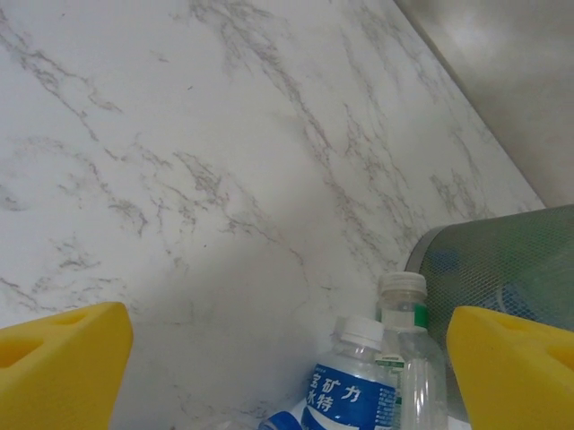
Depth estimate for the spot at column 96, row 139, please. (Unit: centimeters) I'd say 21.0 centimeters.
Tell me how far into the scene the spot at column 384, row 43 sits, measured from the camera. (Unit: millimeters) Looks like 402 millimeters.
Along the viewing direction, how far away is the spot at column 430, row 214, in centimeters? Roughly 41.5 centimeters.
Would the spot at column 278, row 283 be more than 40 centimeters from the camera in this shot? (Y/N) N
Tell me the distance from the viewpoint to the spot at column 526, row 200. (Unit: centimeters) Around 59.9 centimeters.
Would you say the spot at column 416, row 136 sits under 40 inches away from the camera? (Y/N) Y
